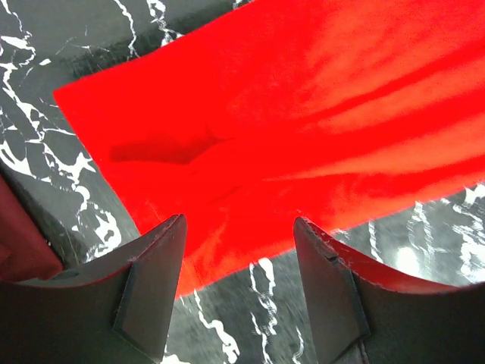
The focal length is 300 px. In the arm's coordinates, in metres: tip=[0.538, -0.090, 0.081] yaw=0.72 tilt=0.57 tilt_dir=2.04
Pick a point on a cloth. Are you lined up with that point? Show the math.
Cloth: pixel (334, 113)
Spot straight below the gripper: (226, 183)
Gap right in the picture: about 0.075 m
Gap up in the picture: about 0.050 m
Picture right, in the arm's axes = (cos(yaw), sin(yaw)) = (cos(0.72), sin(0.72)) = (0.752, 0.659)
Picture up, in the arm's axes = (-sin(yaw), cos(yaw)) = (-0.659, 0.752)
Move = gap right * picture right + gap up * picture up = 0.075 * (0.752, 0.659) + 0.050 * (-0.659, 0.752) = (0.023, 0.087) m
Goal = tip + move = (0.538, -0.090) + (0.023, 0.087) = (0.561, -0.003) m
Distance to move = sqrt(0.023^2 + 0.087^2) = 0.090 m
Lined up (within 0.02 m)? 0.090 >= 0.02, so no
